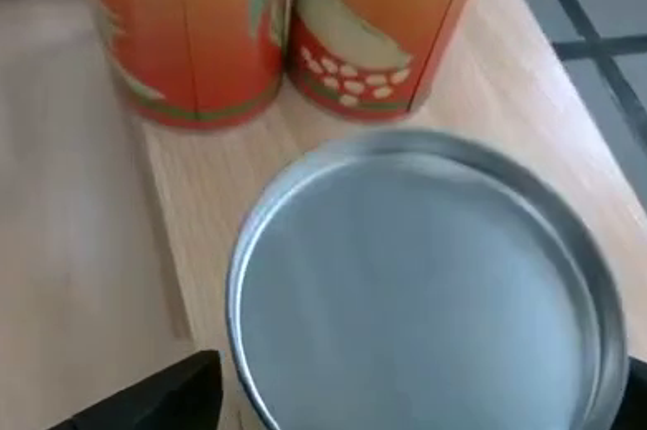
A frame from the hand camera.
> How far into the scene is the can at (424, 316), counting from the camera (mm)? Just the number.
98
